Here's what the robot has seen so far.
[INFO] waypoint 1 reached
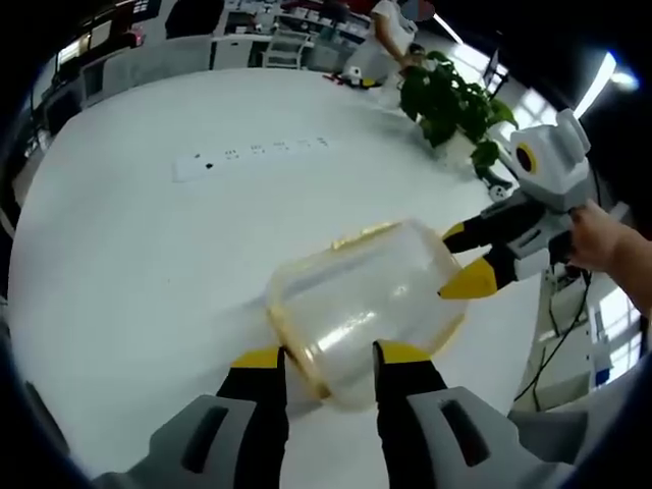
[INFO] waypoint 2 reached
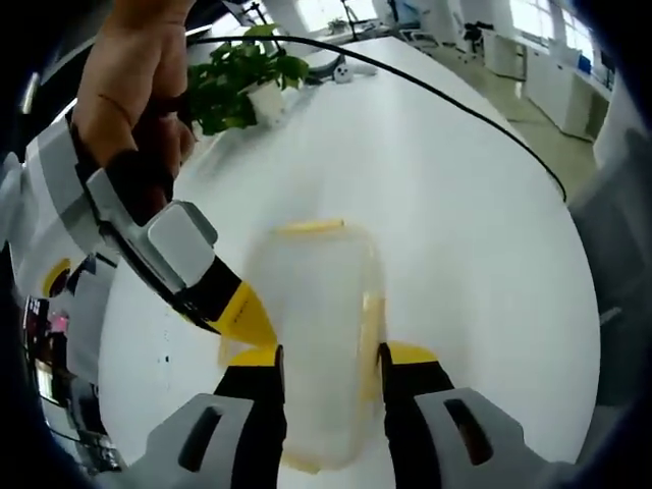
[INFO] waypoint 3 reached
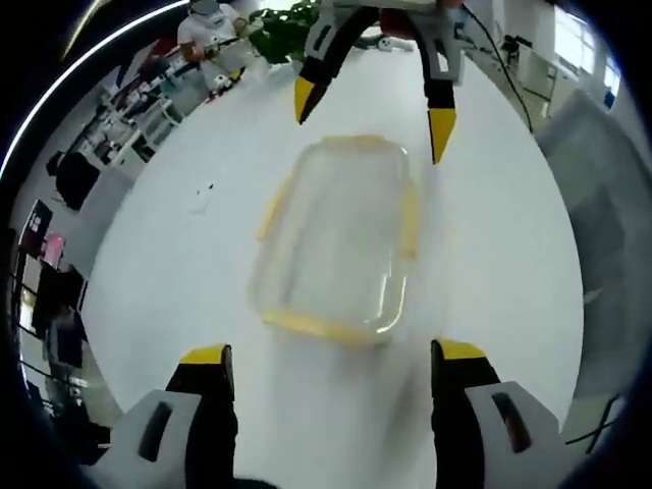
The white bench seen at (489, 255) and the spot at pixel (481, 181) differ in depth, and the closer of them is the white bench seen at (489, 255).
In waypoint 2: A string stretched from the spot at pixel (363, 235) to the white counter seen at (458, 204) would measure 11.9 cm.
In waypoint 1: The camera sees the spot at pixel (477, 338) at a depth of 24.8 cm.
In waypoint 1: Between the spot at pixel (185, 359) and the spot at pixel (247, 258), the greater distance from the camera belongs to the spot at pixel (247, 258).
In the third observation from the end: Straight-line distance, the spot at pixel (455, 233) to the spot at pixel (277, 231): 19.7 cm.
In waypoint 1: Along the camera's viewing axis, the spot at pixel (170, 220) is 19.6 cm out.
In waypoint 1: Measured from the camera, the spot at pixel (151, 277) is 15.8 cm away.
